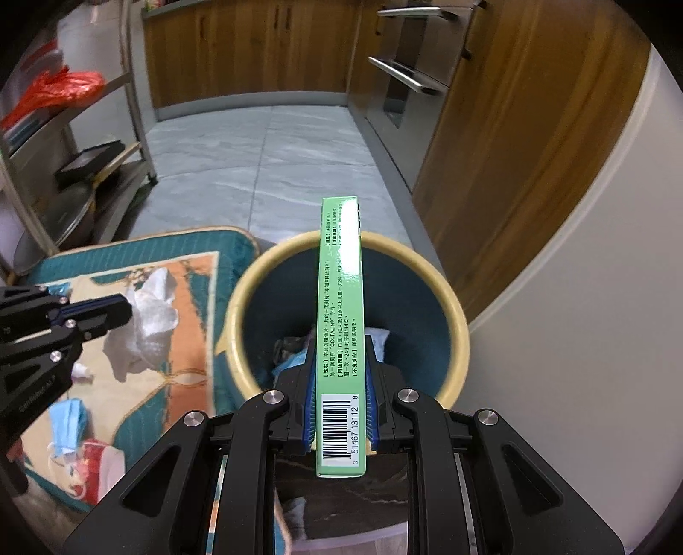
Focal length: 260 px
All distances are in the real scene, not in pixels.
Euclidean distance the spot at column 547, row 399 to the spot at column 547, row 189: 10 in.
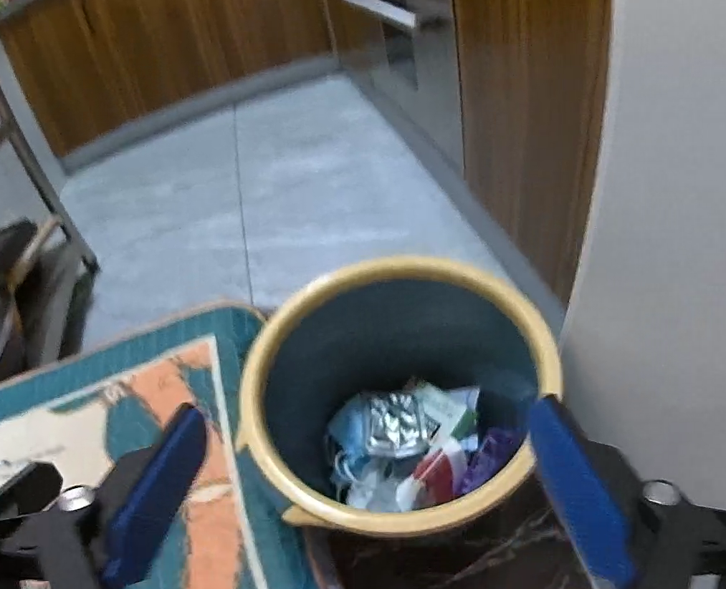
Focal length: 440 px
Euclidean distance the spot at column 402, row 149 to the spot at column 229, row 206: 18 in.
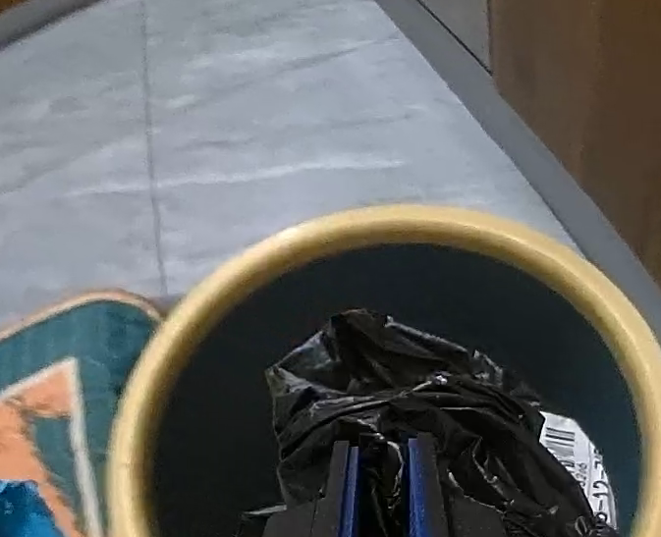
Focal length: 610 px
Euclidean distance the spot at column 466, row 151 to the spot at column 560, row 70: 10 in.
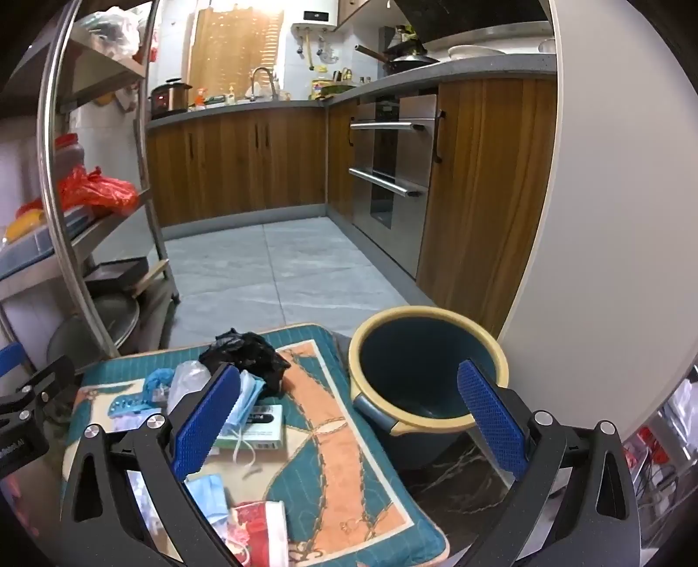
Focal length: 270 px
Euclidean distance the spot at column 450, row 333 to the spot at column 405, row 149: 24 in.
